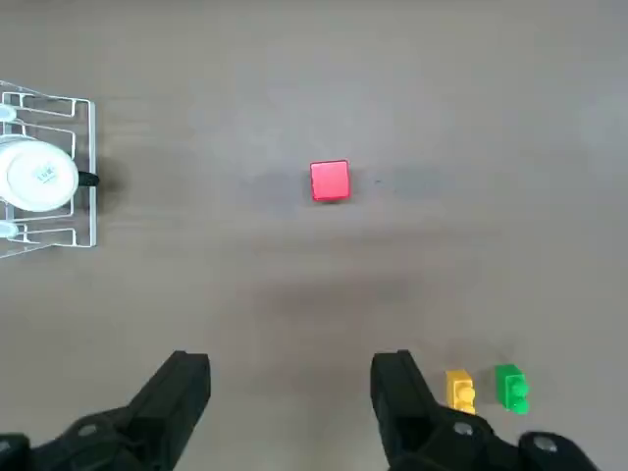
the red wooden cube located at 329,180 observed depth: 0.503 m
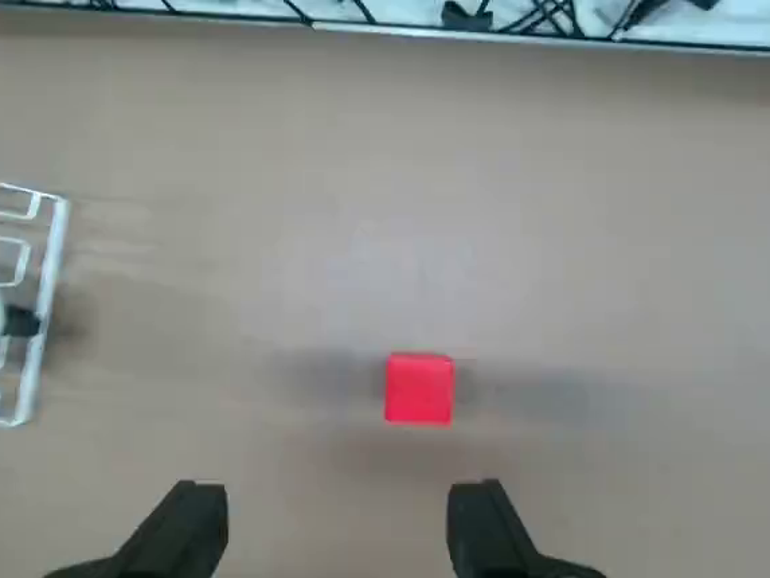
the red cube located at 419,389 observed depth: 0.388 m
